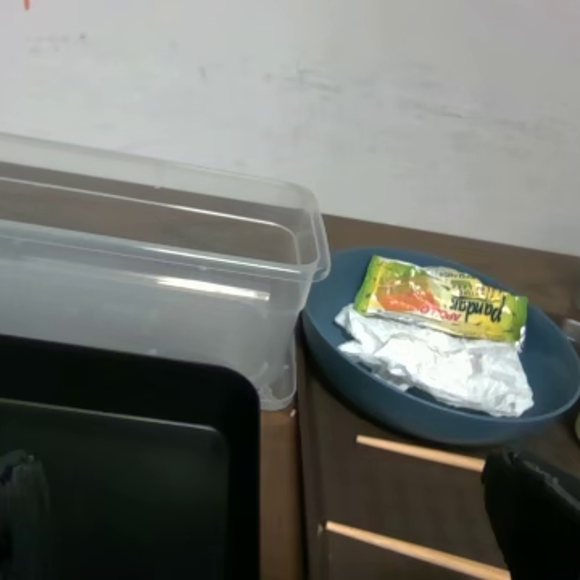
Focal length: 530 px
(1) Say the large dark-blue round plate located at column 442, row 424 is blown leftward. Does it drift toward the edge or the middle of the image?
Solution: The middle
(2) If the white tissue were knocked straight sideways toward the closer of the photo's left and right edges, which edge would it head for, right or left?
Solution: Right
(3) If the left side of the image is trimmed away right up to the gripper, is the white tissue removed?
Solution: No
(4) Sweeping your eyes across from the left edge, would the yellow snack wrapper be seen before or after the midpoint?
Solution: After
